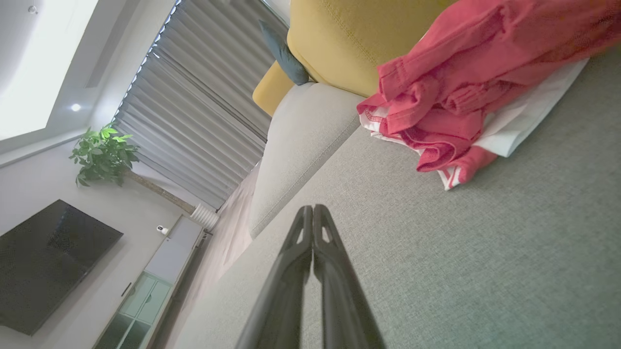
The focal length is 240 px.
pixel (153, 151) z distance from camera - 3.76 metres
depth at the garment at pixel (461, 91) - 0.16 metres
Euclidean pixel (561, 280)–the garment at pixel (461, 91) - 0.13 metres
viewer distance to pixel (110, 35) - 2.75 metres
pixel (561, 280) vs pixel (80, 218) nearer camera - Pixel (561, 280)
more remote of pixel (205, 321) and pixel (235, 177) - Pixel (235, 177)
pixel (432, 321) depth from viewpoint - 0.15 metres
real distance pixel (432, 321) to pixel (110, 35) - 4.12 metres
